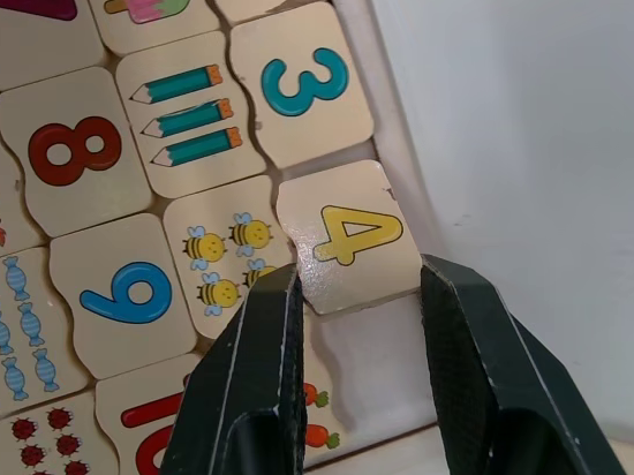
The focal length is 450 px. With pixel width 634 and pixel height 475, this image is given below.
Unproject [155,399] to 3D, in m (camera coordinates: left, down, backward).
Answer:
(0.040, 0.040, -0.110)

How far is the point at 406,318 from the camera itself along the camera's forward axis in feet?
0.382

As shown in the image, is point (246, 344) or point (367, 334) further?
point (367, 334)

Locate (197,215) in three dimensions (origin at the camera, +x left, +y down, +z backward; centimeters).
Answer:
(2.9, -0.5, -11.0)

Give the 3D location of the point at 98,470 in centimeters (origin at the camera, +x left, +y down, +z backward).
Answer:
(5.4, 5.8, -11.0)

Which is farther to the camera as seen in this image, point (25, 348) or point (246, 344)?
point (25, 348)

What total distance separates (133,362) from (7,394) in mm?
31

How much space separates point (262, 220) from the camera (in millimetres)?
111

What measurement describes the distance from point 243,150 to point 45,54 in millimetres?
51

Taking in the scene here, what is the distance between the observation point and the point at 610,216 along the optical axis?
0.123 metres

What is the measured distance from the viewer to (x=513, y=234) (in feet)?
0.396

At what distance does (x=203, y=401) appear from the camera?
62mm

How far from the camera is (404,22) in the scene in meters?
0.116

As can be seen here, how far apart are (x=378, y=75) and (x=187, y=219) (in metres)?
0.060

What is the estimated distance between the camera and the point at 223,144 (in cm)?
11.0

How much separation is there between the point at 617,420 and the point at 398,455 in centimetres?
6.4

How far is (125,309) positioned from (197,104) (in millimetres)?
53

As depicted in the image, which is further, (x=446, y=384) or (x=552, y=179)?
(x=552, y=179)

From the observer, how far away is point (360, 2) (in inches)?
4.47

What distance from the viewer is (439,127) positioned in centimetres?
11.8

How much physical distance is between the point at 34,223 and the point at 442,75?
4.24 inches
